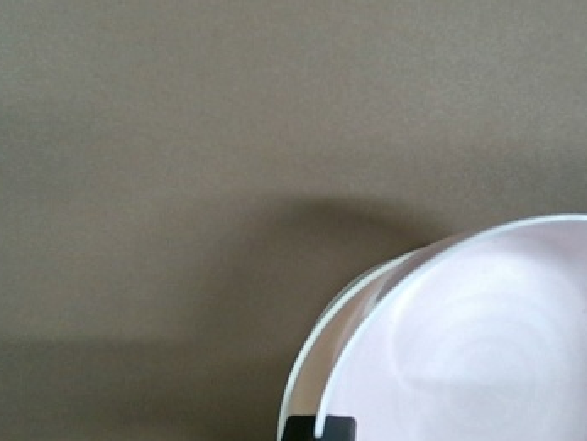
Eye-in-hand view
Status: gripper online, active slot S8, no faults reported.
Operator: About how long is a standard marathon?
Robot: About 42 kilometres
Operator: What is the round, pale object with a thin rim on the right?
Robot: A bowl
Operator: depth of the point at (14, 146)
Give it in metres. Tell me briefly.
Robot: 0.208 metres.
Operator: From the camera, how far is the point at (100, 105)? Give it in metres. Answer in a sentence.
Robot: It's about 0.209 metres away.
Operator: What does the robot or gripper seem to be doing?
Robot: It seems to be handling one of two stacked or overlapping bowls.
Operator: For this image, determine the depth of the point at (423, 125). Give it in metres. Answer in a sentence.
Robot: The point at (423, 125) sits about 0.219 metres away.
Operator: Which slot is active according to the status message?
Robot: Slot S8
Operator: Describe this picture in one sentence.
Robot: A pale, pinkish-white bowl sits over another light-rimmed bowl on a plain brownish-grey surface, with dark gripper tips at the bottom edge.
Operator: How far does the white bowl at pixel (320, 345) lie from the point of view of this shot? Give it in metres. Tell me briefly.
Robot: 0.208 metres, roughly.
